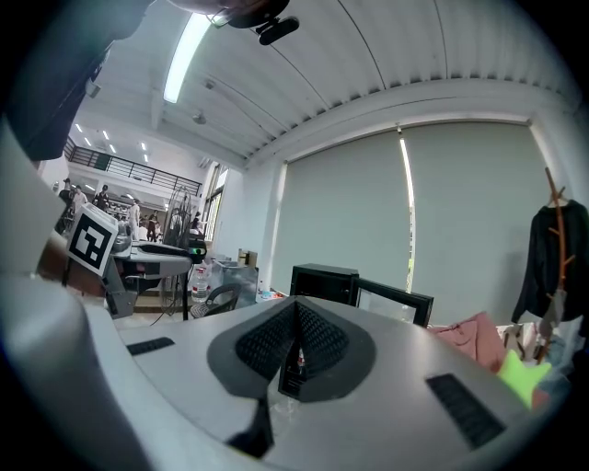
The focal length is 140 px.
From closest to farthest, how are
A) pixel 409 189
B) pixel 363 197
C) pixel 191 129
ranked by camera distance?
pixel 409 189
pixel 363 197
pixel 191 129

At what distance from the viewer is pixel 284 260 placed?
83.78 inches

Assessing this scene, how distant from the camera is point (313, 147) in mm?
2019

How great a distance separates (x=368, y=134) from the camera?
1.482 m

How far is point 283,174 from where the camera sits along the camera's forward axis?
2.487m

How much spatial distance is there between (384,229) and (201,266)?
2.800 metres

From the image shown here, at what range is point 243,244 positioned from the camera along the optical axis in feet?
8.563

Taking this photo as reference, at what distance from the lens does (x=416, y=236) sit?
106.0 centimetres

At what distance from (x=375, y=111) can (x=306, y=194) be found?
1452 mm

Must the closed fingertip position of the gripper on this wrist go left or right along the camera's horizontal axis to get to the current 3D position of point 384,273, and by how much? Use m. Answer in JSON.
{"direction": "right", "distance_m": 0.878}

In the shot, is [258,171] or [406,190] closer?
[406,190]

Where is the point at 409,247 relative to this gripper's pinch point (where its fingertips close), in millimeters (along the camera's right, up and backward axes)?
(1076, -114, -979)

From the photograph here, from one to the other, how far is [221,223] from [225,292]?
266.8 cm

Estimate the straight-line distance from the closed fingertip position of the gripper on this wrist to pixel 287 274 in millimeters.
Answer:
2034

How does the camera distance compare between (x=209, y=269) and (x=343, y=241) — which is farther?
(x=209, y=269)

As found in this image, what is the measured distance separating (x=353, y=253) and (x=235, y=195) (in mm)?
3138

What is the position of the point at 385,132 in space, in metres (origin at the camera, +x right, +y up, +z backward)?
(1.112, 1.218, -1.346)

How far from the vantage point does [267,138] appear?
7.888ft

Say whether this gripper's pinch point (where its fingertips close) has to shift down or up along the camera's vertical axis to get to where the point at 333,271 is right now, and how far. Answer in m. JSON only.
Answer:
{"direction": "down", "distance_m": 0.201}

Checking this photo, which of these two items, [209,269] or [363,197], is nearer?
[363,197]

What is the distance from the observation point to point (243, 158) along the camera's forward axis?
10.122ft

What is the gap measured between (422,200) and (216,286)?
9.007 feet

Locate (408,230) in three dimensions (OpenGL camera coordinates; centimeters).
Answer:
(107.1, -0.2, -111.8)

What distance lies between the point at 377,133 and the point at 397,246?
1420mm

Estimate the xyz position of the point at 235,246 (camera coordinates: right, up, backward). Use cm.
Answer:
(-132.1, -36.3, -285.0)

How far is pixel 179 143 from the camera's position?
2.074 meters

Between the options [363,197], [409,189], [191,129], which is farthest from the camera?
[191,129]
